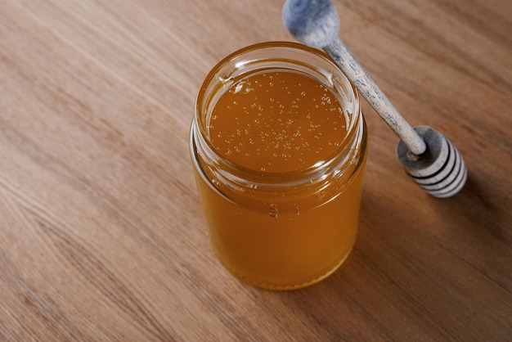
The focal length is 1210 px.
The glass jar at pixel x=278, y=164 is roughly 7 cm across.
Measured from the camera, the glass jar at pixel x=278, y=164 is 49 cm away.
The estimate for the length of the glass jar at pixel x=278, y=164 is 10 cm.
